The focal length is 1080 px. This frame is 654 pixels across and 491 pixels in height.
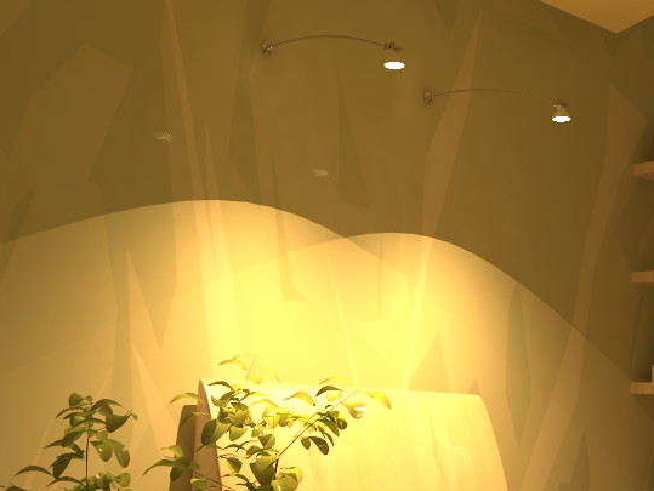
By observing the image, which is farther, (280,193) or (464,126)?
(464,126)

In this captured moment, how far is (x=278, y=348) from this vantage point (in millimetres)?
2869

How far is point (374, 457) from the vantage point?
2.87 metres

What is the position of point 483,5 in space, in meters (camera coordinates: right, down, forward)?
(0.51, -0.78, 3.53)

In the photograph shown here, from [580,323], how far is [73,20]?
6.70ft

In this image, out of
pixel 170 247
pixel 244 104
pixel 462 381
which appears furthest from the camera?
pixel 462 381

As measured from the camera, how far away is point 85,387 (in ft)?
8.18

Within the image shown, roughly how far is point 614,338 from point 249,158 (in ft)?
5.48

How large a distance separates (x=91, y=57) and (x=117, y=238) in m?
0.44

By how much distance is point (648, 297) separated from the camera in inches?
157

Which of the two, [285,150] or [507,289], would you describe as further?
[507,289]

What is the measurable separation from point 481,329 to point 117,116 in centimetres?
139

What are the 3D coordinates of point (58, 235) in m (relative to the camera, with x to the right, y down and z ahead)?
(-0.62, -0.02, 2.49)

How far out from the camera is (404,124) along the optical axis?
3247mm

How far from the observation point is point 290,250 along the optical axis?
9.59 ft

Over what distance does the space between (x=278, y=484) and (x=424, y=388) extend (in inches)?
42.1

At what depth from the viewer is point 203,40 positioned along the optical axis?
9.18 ft

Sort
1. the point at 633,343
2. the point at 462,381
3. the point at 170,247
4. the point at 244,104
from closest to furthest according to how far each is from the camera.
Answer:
the point at 170,247 < the point at 244,104 < the point at 462,381 < the point at 633,343

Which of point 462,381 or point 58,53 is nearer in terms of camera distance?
point 58,53

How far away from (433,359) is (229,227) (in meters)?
0.82

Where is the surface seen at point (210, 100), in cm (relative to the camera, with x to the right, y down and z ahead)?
(-30, -38, 280)

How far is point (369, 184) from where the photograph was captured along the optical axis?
10.3 ft

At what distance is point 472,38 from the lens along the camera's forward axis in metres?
3.48
